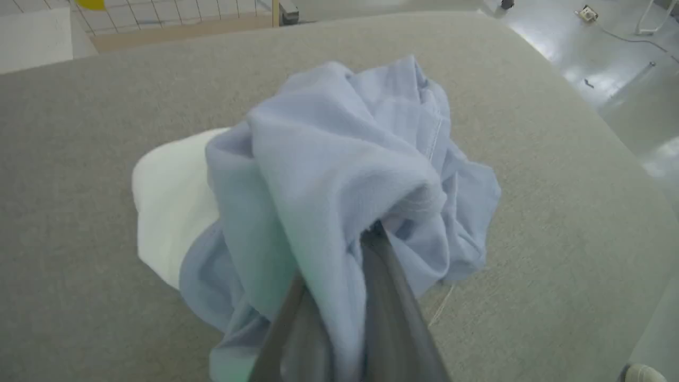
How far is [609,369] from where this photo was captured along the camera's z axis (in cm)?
21.4

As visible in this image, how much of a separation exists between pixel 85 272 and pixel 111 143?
0.09 m

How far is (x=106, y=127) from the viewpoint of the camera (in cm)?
19.2

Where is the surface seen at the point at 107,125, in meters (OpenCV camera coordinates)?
(-0.178, -0.043, 0.193)

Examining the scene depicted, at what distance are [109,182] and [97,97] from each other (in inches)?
3.40

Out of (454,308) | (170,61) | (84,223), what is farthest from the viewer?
(170,61)

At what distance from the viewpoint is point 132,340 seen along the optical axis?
13.7 centimetres

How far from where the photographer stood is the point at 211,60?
0.26 metres

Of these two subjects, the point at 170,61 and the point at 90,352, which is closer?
the point at 90,352

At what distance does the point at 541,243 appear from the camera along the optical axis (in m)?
0.25

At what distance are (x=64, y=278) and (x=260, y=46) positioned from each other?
0.26 m

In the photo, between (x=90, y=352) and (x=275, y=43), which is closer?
(x=90, y=352)

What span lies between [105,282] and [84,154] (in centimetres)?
9.7

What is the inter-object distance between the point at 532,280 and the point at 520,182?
102 millimetres

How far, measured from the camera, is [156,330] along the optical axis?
142mm

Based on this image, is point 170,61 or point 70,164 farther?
point 170,61

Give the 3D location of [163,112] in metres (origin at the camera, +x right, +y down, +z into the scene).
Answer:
(-0.145, -0.057, 0.211)

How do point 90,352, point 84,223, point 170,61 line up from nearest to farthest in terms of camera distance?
point 90,352 → point 84,223 → point 170,61

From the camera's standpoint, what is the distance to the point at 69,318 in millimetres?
134

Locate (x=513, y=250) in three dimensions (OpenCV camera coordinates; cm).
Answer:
(16.7, 6.6, 24.0)

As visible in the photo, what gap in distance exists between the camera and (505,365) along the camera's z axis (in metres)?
0.19

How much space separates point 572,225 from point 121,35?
95.1cm

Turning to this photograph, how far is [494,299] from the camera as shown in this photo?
213 millimetres
